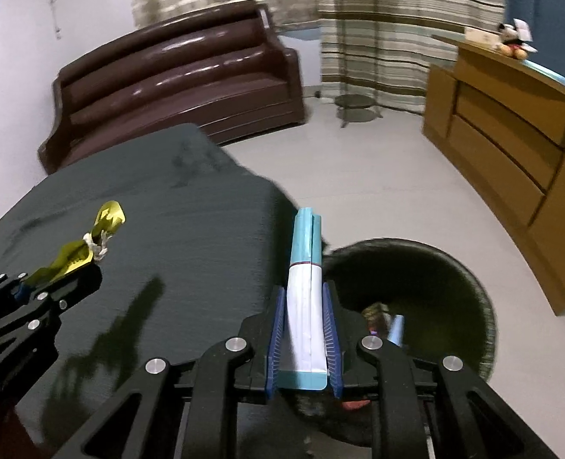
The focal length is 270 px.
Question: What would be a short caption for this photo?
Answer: Robot gripper holding a slim packet near a bin

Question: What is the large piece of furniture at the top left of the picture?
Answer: It is a dark brown sofa with a shiny, leather-like cover.

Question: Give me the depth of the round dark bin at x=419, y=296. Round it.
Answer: 0.3 meters

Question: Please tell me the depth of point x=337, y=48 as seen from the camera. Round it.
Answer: 1.6 meters

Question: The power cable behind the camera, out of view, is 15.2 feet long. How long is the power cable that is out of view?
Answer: The power cable is 15.2 feet long.

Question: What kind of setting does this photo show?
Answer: It shows an indoor room with a pale floor, furniture and striped curtains.

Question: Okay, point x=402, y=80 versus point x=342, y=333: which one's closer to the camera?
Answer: point x=342, y=333

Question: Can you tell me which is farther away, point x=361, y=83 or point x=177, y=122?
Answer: point x=361, y=83

